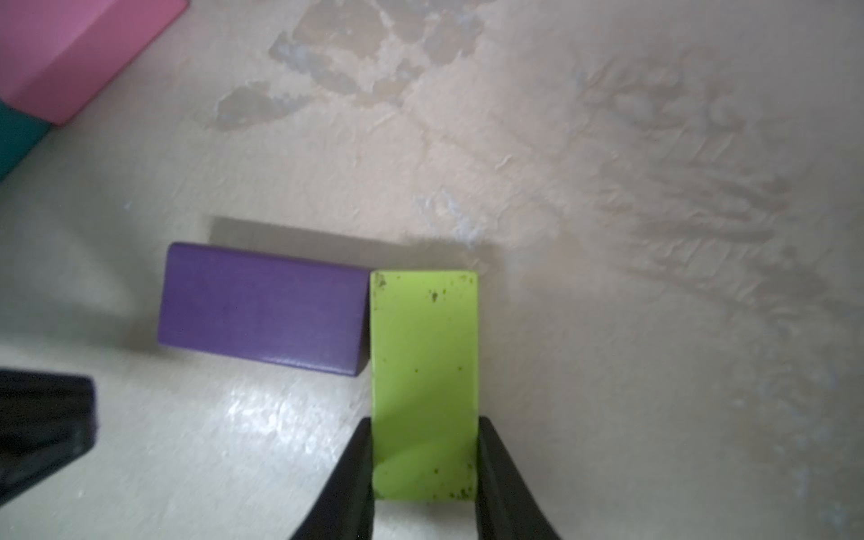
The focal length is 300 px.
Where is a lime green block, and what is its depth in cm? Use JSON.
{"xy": [424, 304], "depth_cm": 8.7}
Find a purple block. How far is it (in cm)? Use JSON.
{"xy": [256, 306], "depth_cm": 8.8}
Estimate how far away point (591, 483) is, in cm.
9.9
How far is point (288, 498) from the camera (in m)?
0.10
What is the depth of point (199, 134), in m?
0.10
